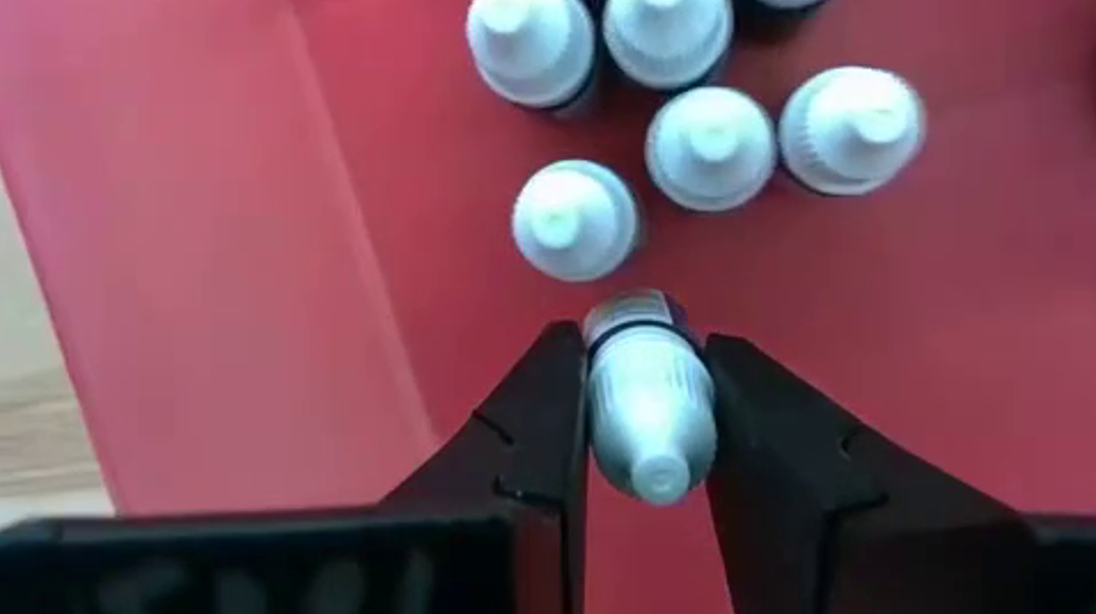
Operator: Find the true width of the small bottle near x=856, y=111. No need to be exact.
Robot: 2 cm
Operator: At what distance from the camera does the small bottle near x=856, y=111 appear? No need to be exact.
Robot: 9 cm
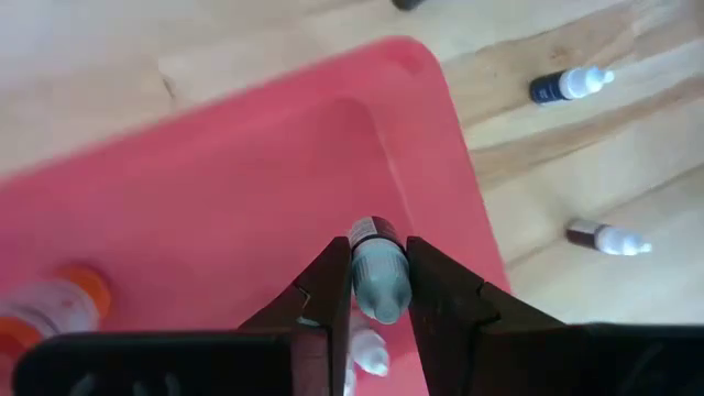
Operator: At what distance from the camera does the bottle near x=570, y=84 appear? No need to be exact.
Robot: 21 cm
